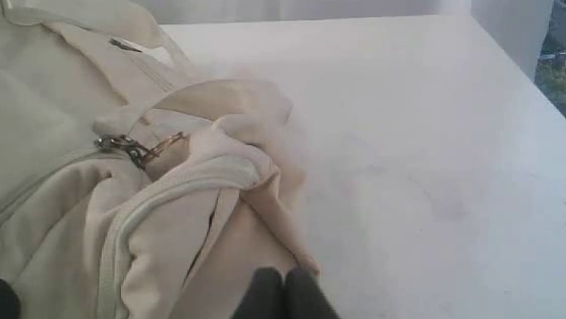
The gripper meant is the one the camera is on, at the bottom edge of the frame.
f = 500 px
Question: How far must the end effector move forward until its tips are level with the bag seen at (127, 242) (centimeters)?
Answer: 8.9 cm

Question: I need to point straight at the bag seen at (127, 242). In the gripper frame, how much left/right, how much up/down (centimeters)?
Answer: left by 6.3 cm / down by 2.8 cm

